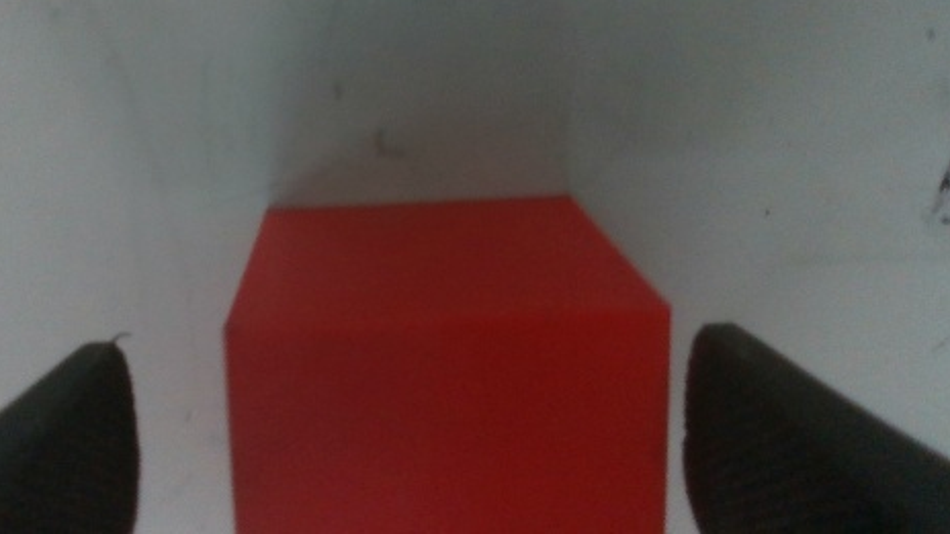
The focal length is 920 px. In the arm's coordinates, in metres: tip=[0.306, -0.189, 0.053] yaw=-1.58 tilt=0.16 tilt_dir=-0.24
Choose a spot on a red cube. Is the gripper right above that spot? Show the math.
Red cube: pixel (447, 361)
Where the gripper would land: (420, 393)
Offset right in the picture ≈ 0.003 m
Offset up in the picture ≈ 0.009 m
Picture right, in the arm's axes = (cos(yaw), sin(yaw)) = (cos(-1.58), sin(-1.58)) = (-0.009, -1.000)
Picture up, in the arm's axes = (-sin(yaw), cos(yaw)) = (1.000, -0.009)
Move = offset right × picture right + offset up × picture up = 0.003 × (-0.009, -1.000) + 0.009 × (1.000, -0.009) = (0.009, -0.003) m
Goal = tip + move = (0.306, -0.189) + (0.009, -0.003) = (0.315, -0.192) m
Length of the move = √(0.009² + (-0.003)²) = 0.009 m
Lined up (within 0.02 m)? 0.009 < 0.02, so yes
